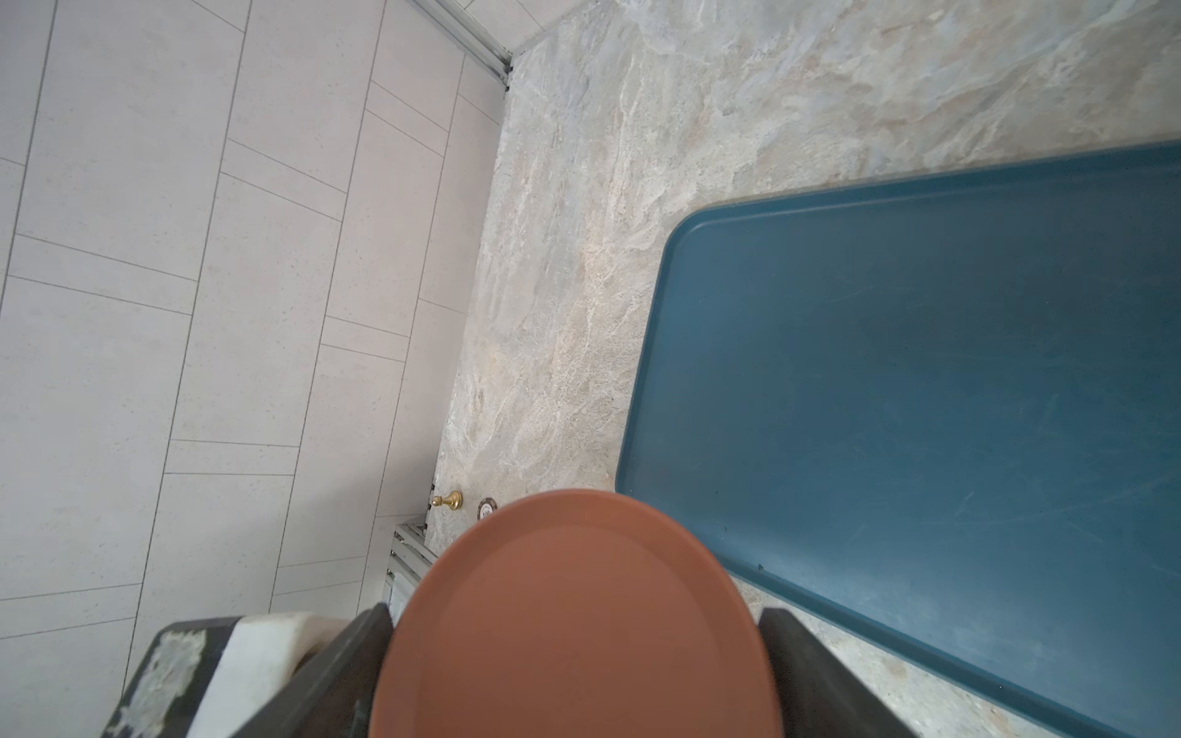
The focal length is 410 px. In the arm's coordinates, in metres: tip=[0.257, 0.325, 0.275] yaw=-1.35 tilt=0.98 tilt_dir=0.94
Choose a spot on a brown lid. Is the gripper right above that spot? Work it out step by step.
Brown lid: at (576, 623)
Spot straight below the gripper: (574, 628)
Offset right in the picture ≈ 0.010 m
Offset up in the picture ≈ 0.005 m
Picture right, in the arm's axes = (cos(yaw), sin(yaw)) = (cos(-1.35), sin(-1.35)) = (0.219, -0.976)
Picture up, in the arm's axes = (-sin(yaw), cos(yaw)) = (0.976, 0.219)
Move = offset right · picture right + offset up · picture up = 0.010 · (0.219, -0.976) + 0.005 · (0.976, 0.219) = (0.007, -0.009) m
New position = tip + move = (0.257, 0.325) + (0.007, -0.009) = (0.264, 0.316) m
Length of the move = √(0.007² + (-0.009)²) = 0.011 m
Lined up (within 0.02 m)? 0.011 < 0.02, so yes
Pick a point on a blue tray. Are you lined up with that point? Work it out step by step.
Blue tray: at (904, 419)
Spot straight below the gripper: (574, 628)
Offset right in the picture ≈ 0.041 m
Offset up in the picture ≈ 0.071 m
Picture right, in the arm's axes = (cos(yaw), sin(yaw)) = (cos(-1.35), sin(-1.35)) = (0.219, -0.976)
Picture up, in the arm's axes = (-sin(yaw), cos(yaw)) = (0.976, 0.219)
Move = offset right · picture right + offset up · picture up = 0.041 · (0.219, -0.976) + 0.071 · (0.976, 0.219) = (0.078, -0.024) m
New position = tip + move = (0.257, 0.325) + (0.078, -0.024) = (0.335, 0.301) m
Length of the move = √(0.078² + (-0.024)²) = 0.082 m
Lined up (within 0.02 m)? 0.082 ≥ 0.02, so no
